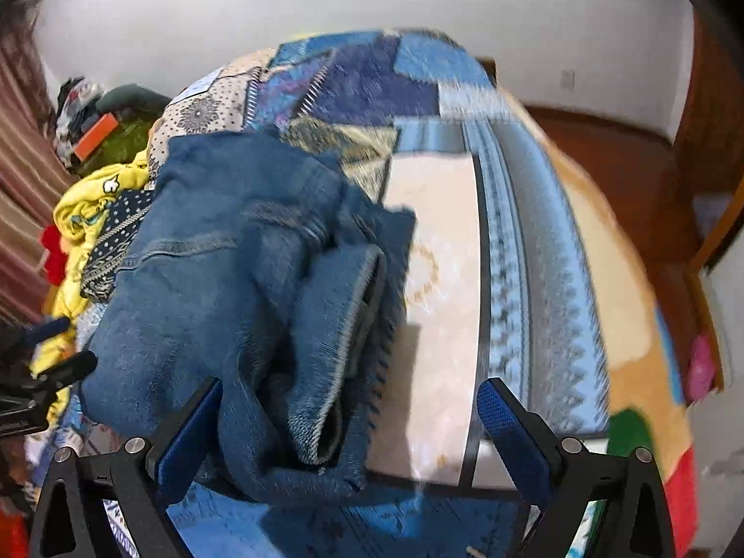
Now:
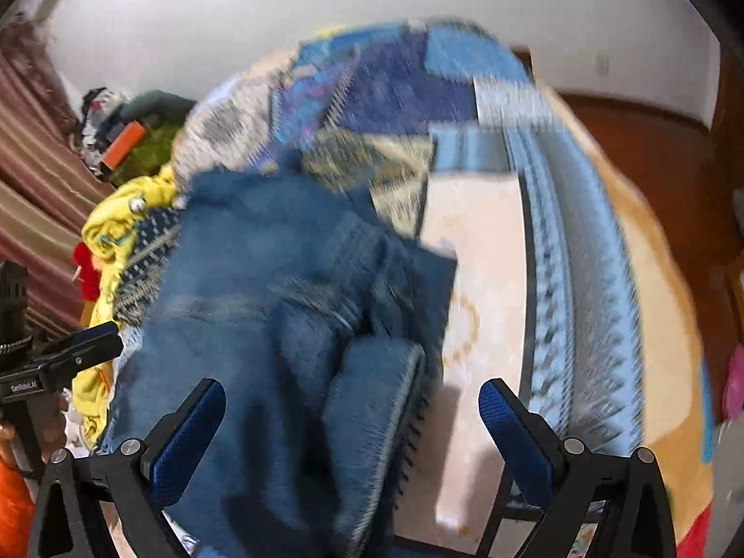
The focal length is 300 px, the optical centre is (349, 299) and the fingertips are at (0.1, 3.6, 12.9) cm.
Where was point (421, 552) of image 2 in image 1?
[400, 487]
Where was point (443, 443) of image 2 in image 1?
[411, 373]
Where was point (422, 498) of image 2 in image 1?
[395, 430]
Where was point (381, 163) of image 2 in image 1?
[348, 146]
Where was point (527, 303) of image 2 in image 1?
[481, 249]
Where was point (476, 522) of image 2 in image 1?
[453, 453]
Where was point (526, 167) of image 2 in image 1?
[480, 148]
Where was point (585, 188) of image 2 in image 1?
[533, 165]
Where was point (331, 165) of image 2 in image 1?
[303, 145]
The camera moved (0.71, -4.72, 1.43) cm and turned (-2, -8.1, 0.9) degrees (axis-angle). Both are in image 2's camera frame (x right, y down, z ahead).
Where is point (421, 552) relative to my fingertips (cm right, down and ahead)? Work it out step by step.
Same point in image 1: (400, 487)
Lens distortion: too large to triangulate
Estimated depth ~ 12.3 cm
Right of the camera ~ 4.2 cm
Down from the camera ~ 14.6 cm
From the fingertips = (right, down, depth) - fingertips = (4.2, 14.6, 12.3) - (0.1, 3.6, 12.9) = (4.1, 11.0, -0.6) cm
Between the fingers? no
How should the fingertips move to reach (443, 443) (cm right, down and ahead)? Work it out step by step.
Same point in image 1: (411, 373)
Lens distortion: too large to triangulate
Estimated depth ~ 15.6 cm
Right of the camera ~ 5.5 cm
Down from the camera ~ 8.5 cm
From the fingertips = (right, down, depth) - fingertips = (5.5, 8.5, 15.6) - (0.1, 3.6, 12.9) = (5.4, 4.9, 2.7) cm
Between the fingers? no
